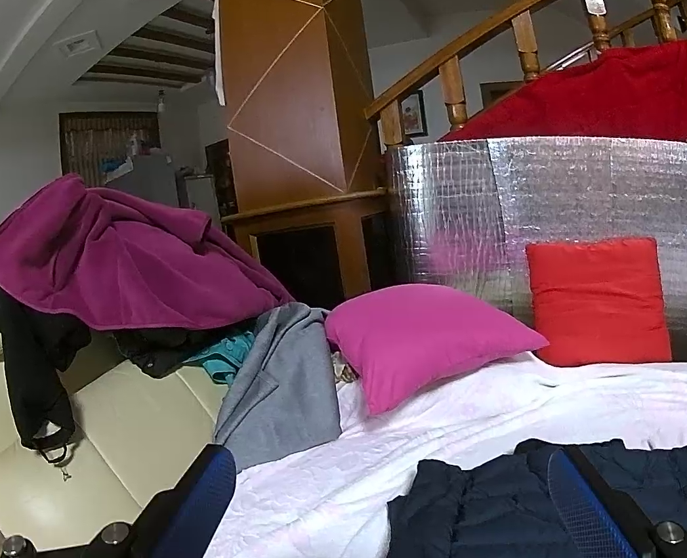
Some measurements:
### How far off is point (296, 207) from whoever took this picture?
That's 1.13 meters.

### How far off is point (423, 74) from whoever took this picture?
That's 1.16 meters.

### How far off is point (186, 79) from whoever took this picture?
That's 4.26 meters.

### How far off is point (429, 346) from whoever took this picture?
That's 0.74 meters.

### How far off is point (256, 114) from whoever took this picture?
That's 1.13 meters.

